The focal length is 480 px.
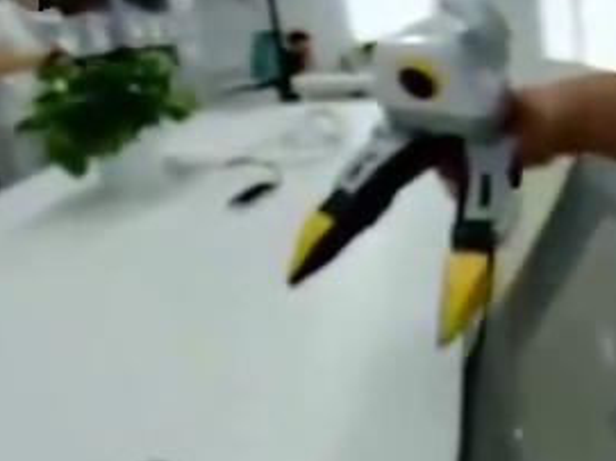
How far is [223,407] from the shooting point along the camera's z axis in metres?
0.331

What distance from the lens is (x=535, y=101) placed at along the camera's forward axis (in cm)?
29.3

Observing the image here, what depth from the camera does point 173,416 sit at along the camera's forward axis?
1.063 feet

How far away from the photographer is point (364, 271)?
524 millimetres

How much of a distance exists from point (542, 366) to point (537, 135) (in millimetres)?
152

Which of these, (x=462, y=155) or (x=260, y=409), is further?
(x=260, y=409)

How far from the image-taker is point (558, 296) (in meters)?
0.307

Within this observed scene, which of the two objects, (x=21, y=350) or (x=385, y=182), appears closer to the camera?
(x=385, y=182)

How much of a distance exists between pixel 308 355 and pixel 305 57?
160.98 inches

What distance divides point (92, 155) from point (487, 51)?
75.5 centimetres

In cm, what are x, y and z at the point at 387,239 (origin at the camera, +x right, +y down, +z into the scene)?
(9.9, 0.9, 60.1)

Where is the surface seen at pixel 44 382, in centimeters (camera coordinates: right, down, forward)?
(-23.3, 13.0, 36.7)

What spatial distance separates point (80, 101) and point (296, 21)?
14.325 ft

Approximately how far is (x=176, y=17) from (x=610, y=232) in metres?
4.407

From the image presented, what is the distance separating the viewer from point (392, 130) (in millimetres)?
314

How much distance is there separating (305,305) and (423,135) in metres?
0.222

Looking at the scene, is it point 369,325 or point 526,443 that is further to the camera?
point 369,325

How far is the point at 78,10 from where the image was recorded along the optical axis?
3.057m

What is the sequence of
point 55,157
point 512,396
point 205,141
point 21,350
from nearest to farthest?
point 512,396
point 21,350
point 55,157
point 205,141

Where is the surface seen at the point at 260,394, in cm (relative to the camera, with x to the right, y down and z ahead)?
(-3.4, 12.1, 34.5)

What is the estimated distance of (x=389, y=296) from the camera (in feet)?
1.537

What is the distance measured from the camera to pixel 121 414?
1.068ft

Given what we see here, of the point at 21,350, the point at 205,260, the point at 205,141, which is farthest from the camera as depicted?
the point at 205,141
